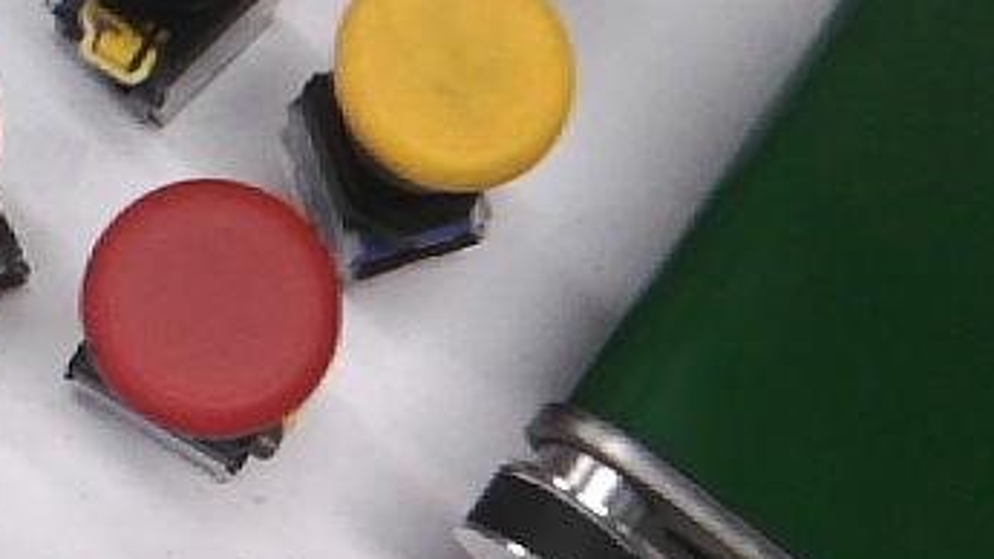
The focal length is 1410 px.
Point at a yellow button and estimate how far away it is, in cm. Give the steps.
Pixel: (453, 50)
Edge pixels: (335, 70), (574, 70)
Size in the image = 574 - 335 = 239 px
Real size: about 3.8 cm
Distance = focal length * real size / size in the image = 1410 * 3.8 / 239 = 22.4 cm
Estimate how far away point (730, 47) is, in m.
0.305
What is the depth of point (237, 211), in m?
0.210
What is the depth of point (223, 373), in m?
0.206
